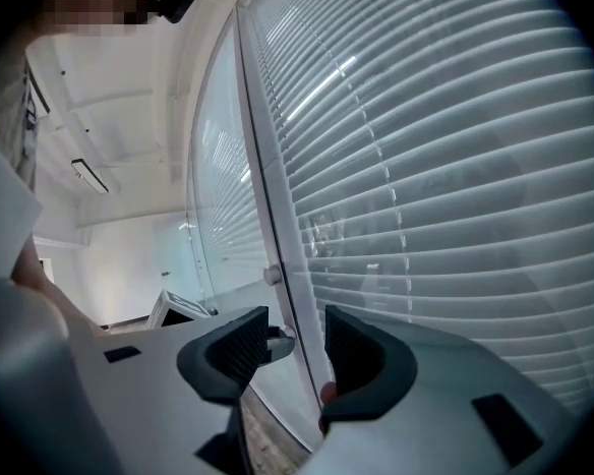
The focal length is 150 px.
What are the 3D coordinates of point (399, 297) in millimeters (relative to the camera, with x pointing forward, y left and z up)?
(143, -109, -65)

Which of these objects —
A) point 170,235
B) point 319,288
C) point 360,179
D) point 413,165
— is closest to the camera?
point 413,165

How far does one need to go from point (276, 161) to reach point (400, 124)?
184mm

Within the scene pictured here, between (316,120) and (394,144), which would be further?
(316,120)

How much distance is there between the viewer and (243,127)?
0.805 ft

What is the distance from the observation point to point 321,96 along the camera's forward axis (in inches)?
5.82

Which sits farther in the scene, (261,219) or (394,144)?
(261,219)

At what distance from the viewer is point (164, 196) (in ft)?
10.587

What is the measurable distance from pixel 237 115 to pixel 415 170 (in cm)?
45.9

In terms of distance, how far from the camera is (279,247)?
0.236 m

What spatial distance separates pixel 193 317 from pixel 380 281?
20.5 centimetres

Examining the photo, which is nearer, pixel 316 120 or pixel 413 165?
pixel 413 165

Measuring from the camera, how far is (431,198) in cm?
10.4

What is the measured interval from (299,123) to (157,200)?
4.720 m

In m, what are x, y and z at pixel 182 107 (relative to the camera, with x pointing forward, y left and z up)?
(1.593, 1.806, 2.031)

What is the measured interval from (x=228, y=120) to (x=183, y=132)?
3.026 metres

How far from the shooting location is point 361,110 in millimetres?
122

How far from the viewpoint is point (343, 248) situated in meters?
0.191

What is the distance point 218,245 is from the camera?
697 mm

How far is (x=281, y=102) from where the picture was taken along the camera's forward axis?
20.0 centimetres

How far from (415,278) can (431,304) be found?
32mm

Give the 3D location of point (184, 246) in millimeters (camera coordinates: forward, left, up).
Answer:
(3376, 2837, -257)

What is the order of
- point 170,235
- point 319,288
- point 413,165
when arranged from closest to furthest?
point 413,165, point 319,288, point 170,235
